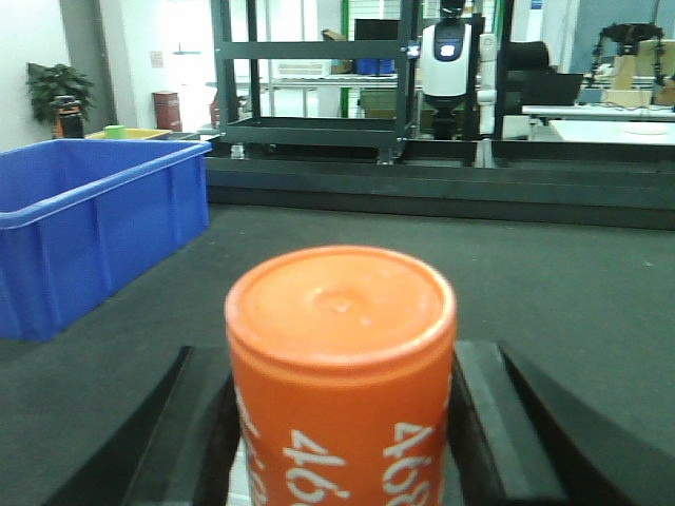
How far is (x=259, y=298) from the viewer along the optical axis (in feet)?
0.33

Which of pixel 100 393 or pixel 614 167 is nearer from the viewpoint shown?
pixel 100 393

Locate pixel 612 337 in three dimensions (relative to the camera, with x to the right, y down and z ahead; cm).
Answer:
(33.3, 12.4, 64.1)

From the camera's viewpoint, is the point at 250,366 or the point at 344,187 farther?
the point at 344,187

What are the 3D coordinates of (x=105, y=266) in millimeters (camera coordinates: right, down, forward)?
(-310, 41, 709)

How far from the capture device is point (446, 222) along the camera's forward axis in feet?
3.42

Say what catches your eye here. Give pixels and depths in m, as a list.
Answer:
- orange capacitor [344,369]: 0.083 m
- dark conveyor belt [550,286]: 0.776 m

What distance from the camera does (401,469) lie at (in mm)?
94

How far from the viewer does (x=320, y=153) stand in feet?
6.29

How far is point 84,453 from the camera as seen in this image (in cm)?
47.5

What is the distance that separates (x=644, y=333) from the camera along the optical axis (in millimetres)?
650

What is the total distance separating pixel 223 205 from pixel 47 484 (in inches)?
31.45

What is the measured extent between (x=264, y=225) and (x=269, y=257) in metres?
0.17

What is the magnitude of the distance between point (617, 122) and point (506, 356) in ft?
9.00

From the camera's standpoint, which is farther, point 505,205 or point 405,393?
point 505,205

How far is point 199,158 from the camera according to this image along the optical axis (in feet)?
3.06

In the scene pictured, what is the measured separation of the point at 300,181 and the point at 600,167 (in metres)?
1.05

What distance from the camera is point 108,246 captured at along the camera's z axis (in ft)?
2.33
